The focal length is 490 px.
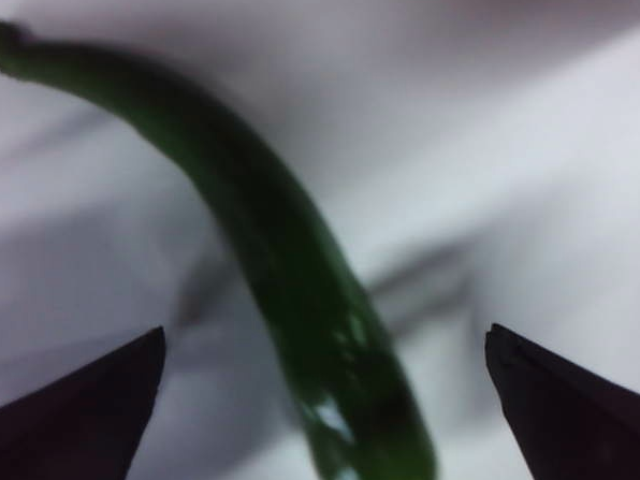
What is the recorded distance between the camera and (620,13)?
0.151m

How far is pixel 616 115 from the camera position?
0.505 ft

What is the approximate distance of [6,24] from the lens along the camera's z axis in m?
0.136

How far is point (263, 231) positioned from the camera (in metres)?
0.121

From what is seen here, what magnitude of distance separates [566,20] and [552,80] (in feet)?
0.060

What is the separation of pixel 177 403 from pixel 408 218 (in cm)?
8.9

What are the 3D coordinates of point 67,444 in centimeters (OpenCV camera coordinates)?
(-4.6, 3.7, 9.0)

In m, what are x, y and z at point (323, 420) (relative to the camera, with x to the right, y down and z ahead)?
(0.001, 0.045, 0.122)

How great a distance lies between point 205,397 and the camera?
14.6cm

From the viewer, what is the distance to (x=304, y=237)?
0.405ft

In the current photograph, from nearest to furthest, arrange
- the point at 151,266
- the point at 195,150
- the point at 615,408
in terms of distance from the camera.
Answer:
the point at 615,408 → the point at 195,150 → the point at 151,266

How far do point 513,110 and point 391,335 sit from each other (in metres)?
0.079

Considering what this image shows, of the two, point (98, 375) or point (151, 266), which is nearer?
point (98, 375)

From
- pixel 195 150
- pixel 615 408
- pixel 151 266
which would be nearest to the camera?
pixel 615 408

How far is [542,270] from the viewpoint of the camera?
156mm

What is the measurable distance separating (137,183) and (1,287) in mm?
48

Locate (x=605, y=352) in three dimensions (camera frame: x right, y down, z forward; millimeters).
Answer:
(95, 37, 161)

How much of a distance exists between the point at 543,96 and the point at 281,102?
81 millimetres

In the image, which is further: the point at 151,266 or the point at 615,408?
the point at 151,266

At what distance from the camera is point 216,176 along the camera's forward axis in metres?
0.121

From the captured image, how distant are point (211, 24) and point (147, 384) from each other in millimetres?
101

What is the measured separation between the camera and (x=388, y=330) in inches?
5.95
